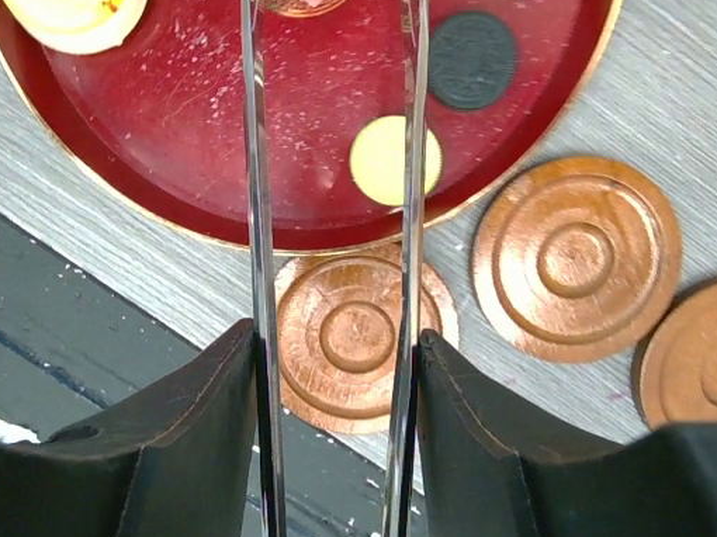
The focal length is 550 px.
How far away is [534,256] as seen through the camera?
28.8 cm

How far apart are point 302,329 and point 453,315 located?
0.080 metres

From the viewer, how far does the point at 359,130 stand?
0.280 metres

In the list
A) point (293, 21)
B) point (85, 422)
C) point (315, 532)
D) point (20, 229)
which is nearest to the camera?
point (85, 422)

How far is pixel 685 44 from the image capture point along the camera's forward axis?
0.915 feet

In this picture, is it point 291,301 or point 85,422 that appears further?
point 291,301

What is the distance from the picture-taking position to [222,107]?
27.8 cm

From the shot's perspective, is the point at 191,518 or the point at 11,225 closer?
the point at 191,518

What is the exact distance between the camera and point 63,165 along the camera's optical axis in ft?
0.936

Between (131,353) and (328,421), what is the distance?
116mm

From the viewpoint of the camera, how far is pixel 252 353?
0.133 meters

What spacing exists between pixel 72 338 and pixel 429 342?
0.246 metres

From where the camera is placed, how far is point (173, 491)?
7.4 cm

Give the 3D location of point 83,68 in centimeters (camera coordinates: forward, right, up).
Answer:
(27.3, -13.8, 10.1)

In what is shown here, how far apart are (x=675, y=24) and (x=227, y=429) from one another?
295 millimetres

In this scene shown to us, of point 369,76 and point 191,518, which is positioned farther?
point 369,76

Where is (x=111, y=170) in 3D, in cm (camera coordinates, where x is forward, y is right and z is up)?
(26.9, -12.2, 4.8)

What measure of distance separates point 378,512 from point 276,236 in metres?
0.174

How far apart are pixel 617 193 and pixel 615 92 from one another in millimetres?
52

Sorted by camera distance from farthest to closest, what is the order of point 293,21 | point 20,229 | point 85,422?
point 20,229 > point 293,21 > point 85,422

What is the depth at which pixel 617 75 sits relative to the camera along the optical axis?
281 mm

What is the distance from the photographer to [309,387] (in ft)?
0.977

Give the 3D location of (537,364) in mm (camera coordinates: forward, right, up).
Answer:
(307, 100, -54)
